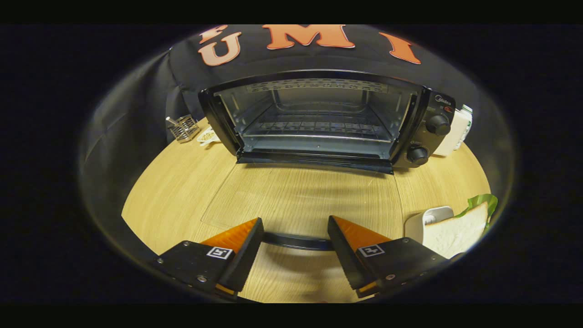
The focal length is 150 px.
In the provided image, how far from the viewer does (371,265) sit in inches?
2.31

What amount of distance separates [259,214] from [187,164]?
343 millimetres

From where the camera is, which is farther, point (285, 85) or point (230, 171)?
point (230, 171)

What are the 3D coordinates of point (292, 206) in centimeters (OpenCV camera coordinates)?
(-0.5, 6.7, 23.6)

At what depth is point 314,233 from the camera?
0.643 feet

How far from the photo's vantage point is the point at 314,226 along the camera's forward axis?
204 millimetres

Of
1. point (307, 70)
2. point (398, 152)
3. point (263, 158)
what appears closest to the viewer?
point (307, 70)

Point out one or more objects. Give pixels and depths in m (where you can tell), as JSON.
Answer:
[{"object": "green leaf", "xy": [483, 198]}, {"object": "wooden table", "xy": [172, 192], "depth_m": 0.312}, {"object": "white dish", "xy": [430, 216]}]

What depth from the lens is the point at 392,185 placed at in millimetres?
228

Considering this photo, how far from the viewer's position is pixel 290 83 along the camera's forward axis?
0.16m

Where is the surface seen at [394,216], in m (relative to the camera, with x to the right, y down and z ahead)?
(0.157, 0.084, 0.188)

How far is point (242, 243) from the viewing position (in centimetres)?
9.8

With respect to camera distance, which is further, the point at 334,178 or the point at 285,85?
the point at 334,178

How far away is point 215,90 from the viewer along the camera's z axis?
17.6 centimetres

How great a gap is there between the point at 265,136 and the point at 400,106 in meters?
0.27

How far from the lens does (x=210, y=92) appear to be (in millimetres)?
177

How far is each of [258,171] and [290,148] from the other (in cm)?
8.7
